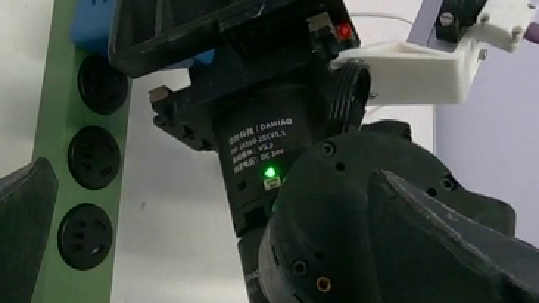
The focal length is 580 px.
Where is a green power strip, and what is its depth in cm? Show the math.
Pixel: (72, 297)
Endpoints: (37, 127), (125, 136)
Size in the image = sqrt((125 - 37)**2 + (136 - 127)**2) = 88 px
True size ~ 5.2 cm
Distance = focal length * true size / size in the image = 580 * 5.2 / 88 = 34.3 cm
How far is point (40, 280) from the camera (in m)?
0.30
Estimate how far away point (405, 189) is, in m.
0.13
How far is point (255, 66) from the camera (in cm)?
25.7
